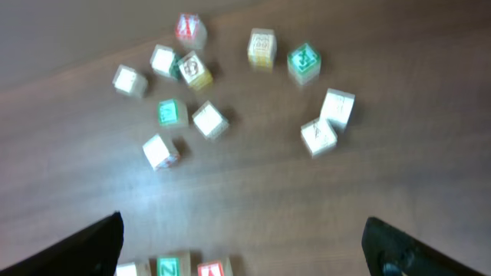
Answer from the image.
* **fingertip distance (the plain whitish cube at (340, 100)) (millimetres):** 228
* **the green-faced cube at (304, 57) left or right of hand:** right
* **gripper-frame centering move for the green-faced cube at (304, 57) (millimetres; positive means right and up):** [72, 34]
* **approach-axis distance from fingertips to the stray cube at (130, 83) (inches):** 11.1
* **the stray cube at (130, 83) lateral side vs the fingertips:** left
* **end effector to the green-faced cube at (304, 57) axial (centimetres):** 24.0
